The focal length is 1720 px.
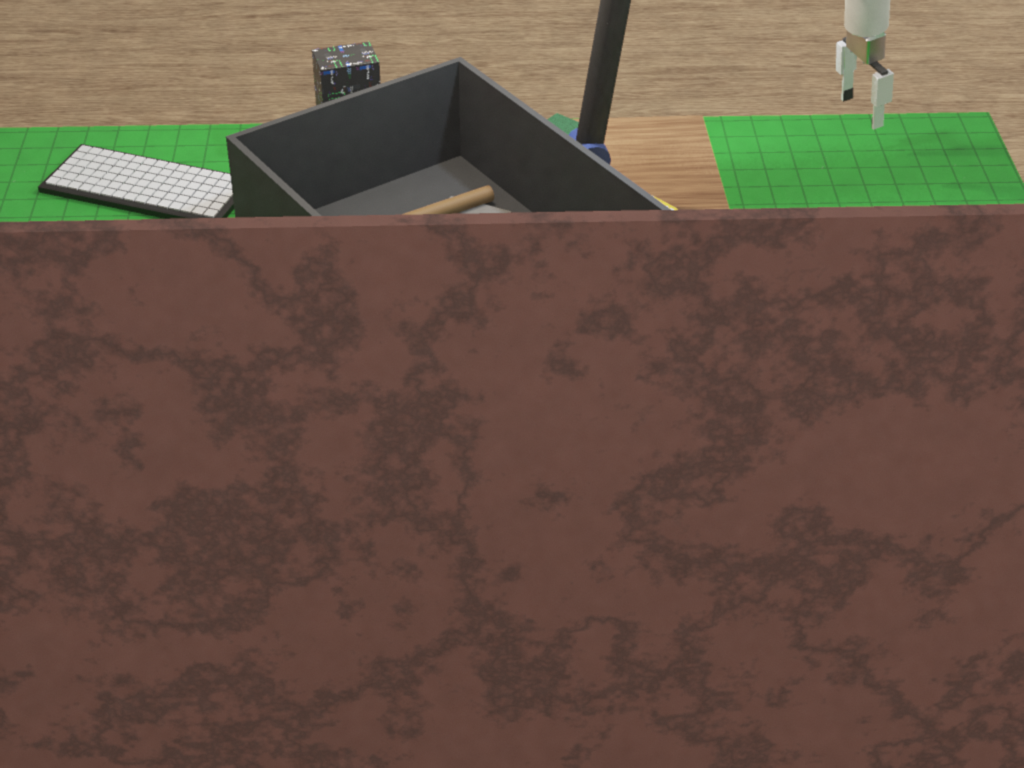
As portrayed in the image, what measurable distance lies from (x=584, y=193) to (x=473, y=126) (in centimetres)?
28.2

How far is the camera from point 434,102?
102.77 inches

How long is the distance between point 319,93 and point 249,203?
262 millimetres

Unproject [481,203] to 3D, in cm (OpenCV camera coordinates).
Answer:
(-4.6, -27.1, 258.2)

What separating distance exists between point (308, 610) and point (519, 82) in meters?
2.176

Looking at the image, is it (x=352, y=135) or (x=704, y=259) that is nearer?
(x=704, y=259)

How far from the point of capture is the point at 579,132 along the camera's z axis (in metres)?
2.512

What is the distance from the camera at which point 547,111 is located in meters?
3.982

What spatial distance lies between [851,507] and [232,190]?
1003 millimetres

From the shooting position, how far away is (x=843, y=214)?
182.3cm

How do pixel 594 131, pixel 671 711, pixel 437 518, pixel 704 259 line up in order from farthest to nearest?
pixel 594 131 > pixel 671 711 > pixel 437 518 > pixel 704 259

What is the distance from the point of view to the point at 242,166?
95.14 inches

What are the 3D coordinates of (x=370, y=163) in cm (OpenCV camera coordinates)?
(-21.4, -33.4, 260.0)

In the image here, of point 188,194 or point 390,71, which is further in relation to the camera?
point 390,71

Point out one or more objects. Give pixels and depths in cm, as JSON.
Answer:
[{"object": "keyboard", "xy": [141, 184], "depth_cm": 260.9}]

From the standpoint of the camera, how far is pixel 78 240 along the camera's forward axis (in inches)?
70.87

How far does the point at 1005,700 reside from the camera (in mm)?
2340

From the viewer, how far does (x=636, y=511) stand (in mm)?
2084
